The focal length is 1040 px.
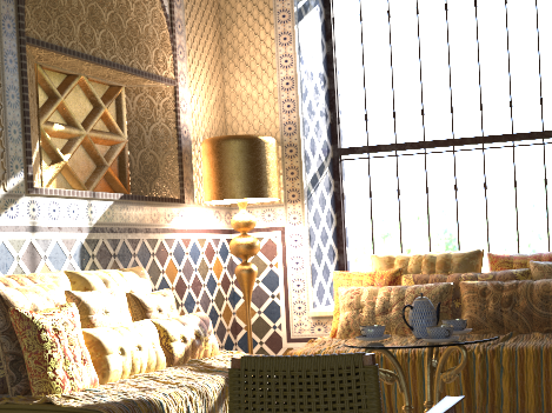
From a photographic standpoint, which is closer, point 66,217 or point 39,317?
point 39,317

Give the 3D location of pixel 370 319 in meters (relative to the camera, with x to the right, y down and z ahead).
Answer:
(0.89, 1.08, 9.86)

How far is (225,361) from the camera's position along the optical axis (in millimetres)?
8761

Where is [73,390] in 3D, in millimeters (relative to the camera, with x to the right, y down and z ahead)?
(-1323, 1213, 7008)

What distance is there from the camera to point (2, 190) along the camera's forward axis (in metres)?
7.86

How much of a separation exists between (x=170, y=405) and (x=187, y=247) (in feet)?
11.2

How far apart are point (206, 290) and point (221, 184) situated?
121 cm

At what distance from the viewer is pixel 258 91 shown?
443 inches

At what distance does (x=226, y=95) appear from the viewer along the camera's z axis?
37.4 feet

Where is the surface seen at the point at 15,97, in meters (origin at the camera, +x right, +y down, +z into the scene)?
(-1.91, -0.80, 8.08)

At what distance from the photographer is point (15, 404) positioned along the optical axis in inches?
267

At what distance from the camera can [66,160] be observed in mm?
9053

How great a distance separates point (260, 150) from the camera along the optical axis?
10165 mm

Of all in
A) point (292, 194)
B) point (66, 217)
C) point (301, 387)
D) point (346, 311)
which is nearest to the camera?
point (301, 387)

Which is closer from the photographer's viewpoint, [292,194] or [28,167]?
[28,167]

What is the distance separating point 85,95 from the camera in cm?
951

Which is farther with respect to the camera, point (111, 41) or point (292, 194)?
point (292, 194)

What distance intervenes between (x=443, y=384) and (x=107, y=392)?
2255 millimetres

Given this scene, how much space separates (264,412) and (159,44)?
6.53 metres

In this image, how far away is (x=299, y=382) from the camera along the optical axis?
415 cm

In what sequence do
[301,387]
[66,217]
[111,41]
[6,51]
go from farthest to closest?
1. [111,41]
2. [66,217]
3. [6,51]
4. [301,387]

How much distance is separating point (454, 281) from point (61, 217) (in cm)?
370

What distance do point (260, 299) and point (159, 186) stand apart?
180cm
